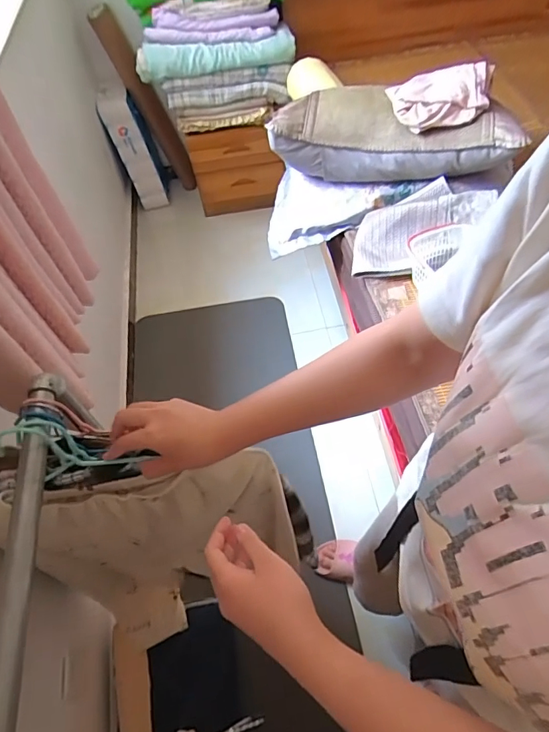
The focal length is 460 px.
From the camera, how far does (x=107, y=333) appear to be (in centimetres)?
174.8

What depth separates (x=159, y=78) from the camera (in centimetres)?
164.9

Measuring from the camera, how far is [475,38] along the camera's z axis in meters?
1.768

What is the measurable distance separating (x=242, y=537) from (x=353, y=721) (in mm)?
163

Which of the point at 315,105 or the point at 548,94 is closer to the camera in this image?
the point at 315,105

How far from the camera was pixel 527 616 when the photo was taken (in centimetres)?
24.5

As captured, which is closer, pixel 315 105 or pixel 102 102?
pixel 315 105

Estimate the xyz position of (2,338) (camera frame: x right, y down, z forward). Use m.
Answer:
(-0.332, -0.034, 0.564)

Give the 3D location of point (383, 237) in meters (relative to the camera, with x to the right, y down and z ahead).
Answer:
(0.288, -0.338, 1.216)

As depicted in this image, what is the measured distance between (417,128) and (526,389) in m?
1.084

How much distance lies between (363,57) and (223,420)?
1.811 meters

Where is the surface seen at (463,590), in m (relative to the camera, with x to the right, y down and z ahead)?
(0.120, 0.142, 0.292)

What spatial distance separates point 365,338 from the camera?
1.546 feet

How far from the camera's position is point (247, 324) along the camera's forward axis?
1773 mm

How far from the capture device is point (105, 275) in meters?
1.836

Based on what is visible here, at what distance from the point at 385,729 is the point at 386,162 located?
47.18 inches

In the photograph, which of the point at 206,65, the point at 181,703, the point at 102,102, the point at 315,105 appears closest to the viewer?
the point at 181,703

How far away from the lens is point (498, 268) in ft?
0.951

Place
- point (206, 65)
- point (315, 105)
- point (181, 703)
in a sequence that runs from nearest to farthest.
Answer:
1. point (181, 703)
2. point (315, 105)
3. point (206, 65)

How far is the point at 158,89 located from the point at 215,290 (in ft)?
2.488

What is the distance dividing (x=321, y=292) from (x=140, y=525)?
1302 millimetres

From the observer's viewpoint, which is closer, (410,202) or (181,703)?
(181,703)

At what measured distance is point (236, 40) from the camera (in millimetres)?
1611
